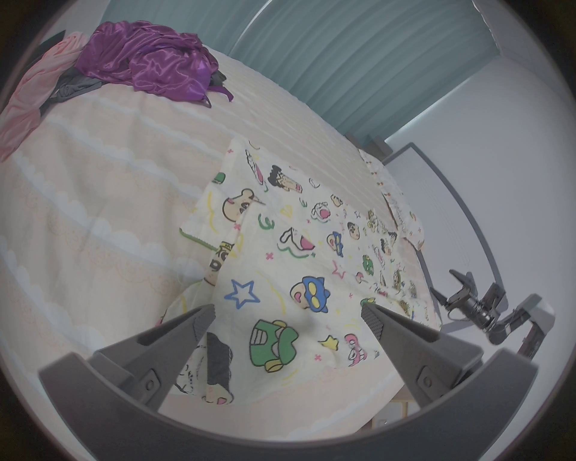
Work out how far the point at (399, 189) is from the camera's viewpoint.
0.983 meters.
the depth at the point at (217, 277)?
0.112 meters.
Estimate the distance from the camera to the point at (248, 249).
0.140 meters.
Find the distance between the point at (232, 306) and the camera.
0.105 meters.
Quick one: depth of the point at (335, 258)?
0.229 meters.
